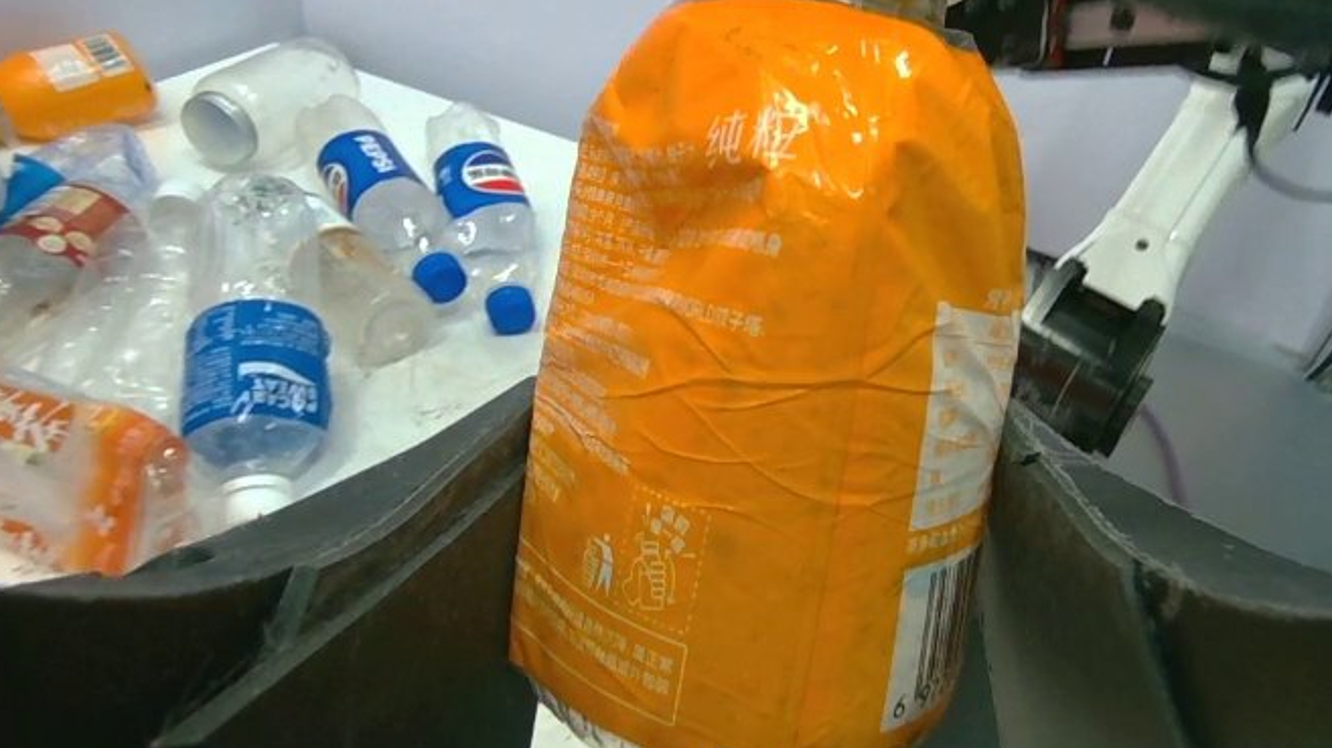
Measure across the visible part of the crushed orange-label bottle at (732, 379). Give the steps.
Real size ~ 5.3 cm
Opposite edges: (546, 347), (1001, 427)
Size in pixels = sqrt((1001 - 546)**2 + (427 - 347)**2) = 462 px
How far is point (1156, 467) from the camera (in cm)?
59.9
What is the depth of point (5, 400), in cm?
37.1
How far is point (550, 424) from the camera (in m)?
0.100
